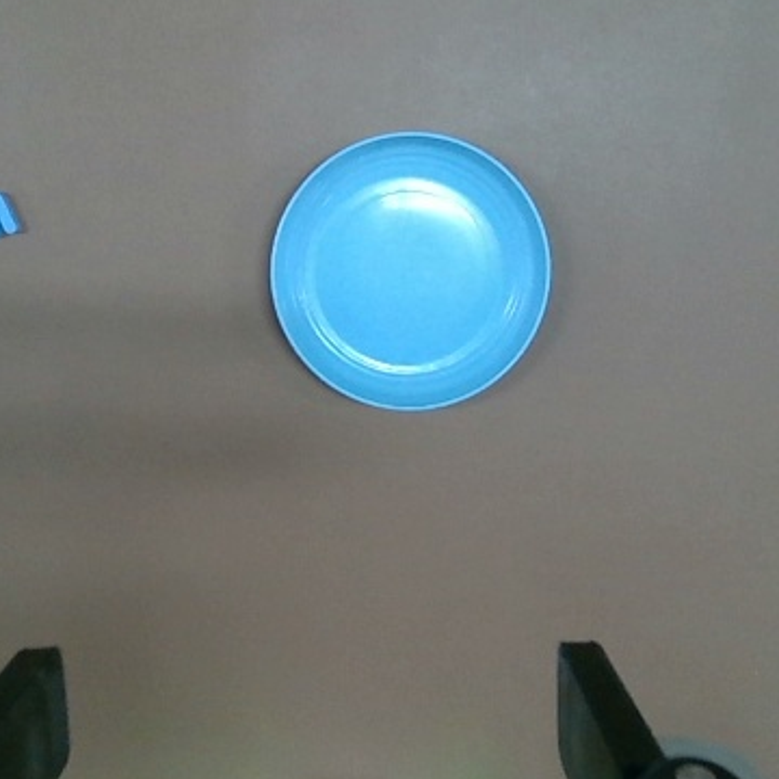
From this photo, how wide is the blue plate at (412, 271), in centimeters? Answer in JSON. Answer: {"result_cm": 20}
